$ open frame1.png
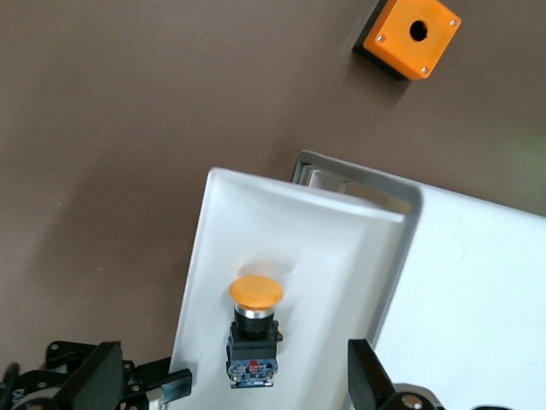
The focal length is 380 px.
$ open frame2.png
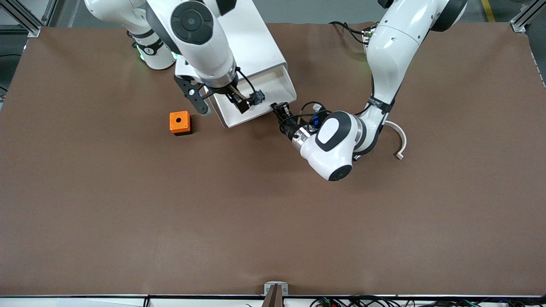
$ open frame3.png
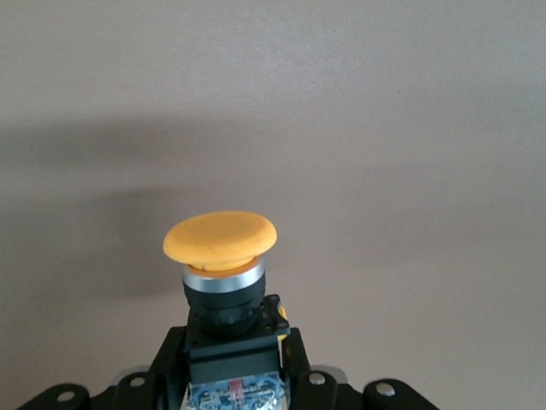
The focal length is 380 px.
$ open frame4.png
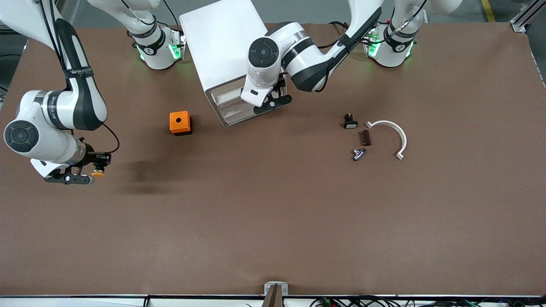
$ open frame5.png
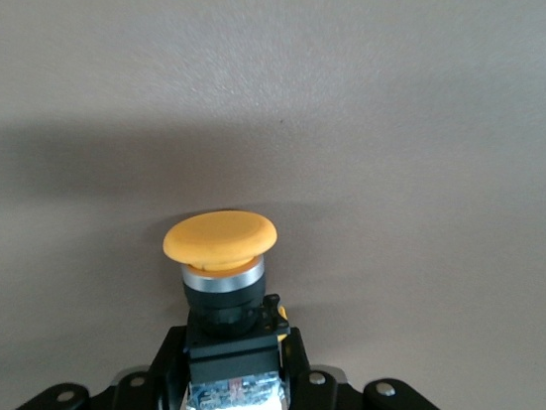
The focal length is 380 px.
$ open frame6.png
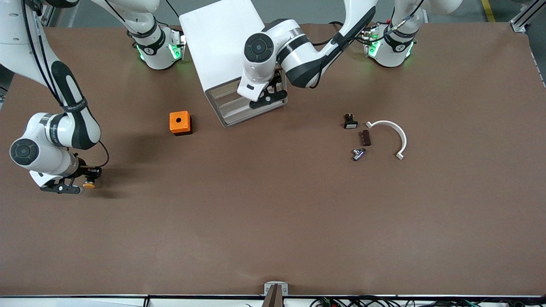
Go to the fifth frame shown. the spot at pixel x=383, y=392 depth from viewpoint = 0.106 metres
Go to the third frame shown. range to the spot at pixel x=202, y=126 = 0.263 metres
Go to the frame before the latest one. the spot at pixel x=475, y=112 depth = 0.167 metres
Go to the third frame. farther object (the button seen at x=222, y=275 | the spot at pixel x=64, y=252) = The spot at pixel x=64, y=252
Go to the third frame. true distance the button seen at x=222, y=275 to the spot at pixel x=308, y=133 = 0.173 metres
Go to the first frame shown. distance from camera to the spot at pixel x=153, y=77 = 0.438 metres
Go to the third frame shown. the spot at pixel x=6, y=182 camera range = 0.251 metres
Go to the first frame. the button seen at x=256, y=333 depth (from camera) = 0.279 metres
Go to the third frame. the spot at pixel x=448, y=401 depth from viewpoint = 0.370 metres
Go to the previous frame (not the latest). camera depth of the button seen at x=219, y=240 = 0.127 metres
